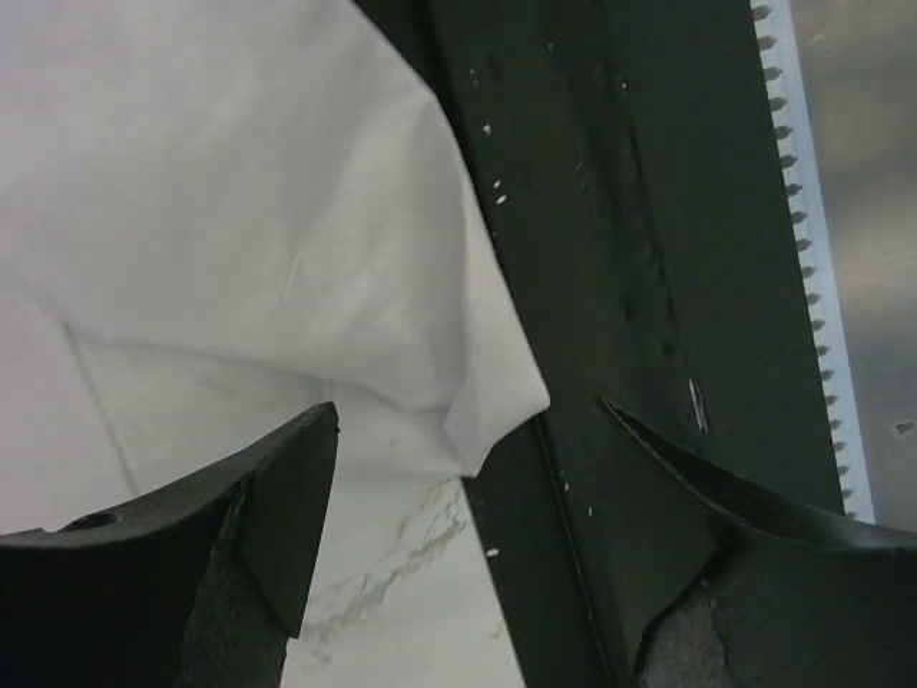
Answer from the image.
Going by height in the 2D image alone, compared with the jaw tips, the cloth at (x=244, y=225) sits higher.
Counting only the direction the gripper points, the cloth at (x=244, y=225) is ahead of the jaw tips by 3.3 in.
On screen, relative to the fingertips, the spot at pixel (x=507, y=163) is higher.
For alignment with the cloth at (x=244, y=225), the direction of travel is left.
